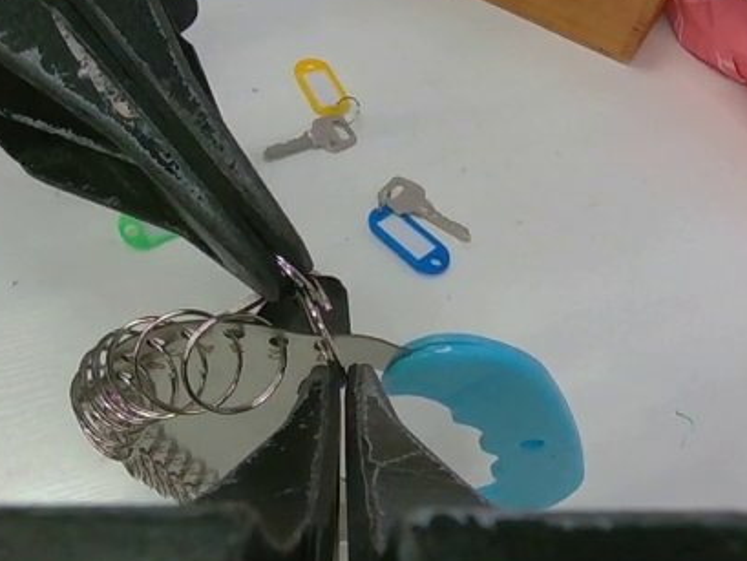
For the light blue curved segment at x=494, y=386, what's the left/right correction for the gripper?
Right 3.5 centimetres

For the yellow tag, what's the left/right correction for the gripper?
Left 2.2 centimetres

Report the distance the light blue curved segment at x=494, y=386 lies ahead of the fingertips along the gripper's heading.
0.7 centimetres

